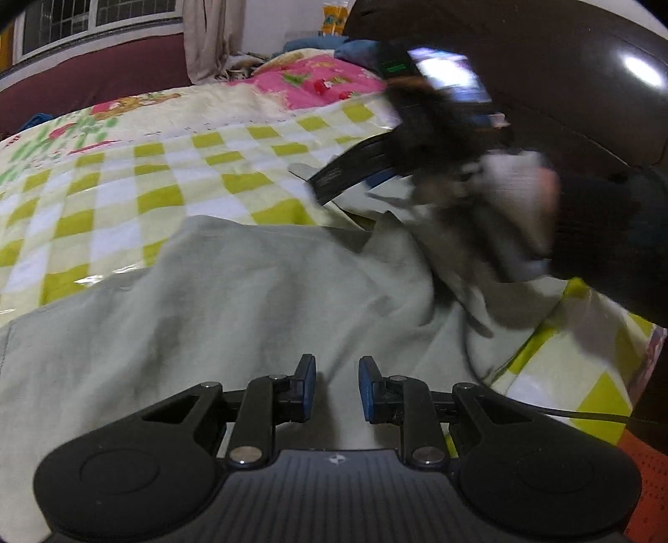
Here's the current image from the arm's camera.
Prompt: Given the checked bedspread at (x=125, y=184) and the spot at (x=436, y=435), return the one farther from the camera.
Response: The checked bedspread at (x=125, y=184).

Prompt: Check whether the distance from the camera to the pale grey-green pants at (x=234, y=301) exceeds 0.09 metres. True or false?
Response: True.

Prompt: what depth is the spot at (x=256, y=364) at
Answer in metres. Roughly is fine.
Response: 0.17 metres.

Prompt: The spot at (x=256, y=364) is how far from the pale grey-green pants at (x=234, y=301) in metres? Roughly is fine.
Response: 0.05 metres.

Prompt: camera to the spot at (x=433, y=380) distance pls
Answer in metres. Roughly is fine.
Response: 0.18 metres.

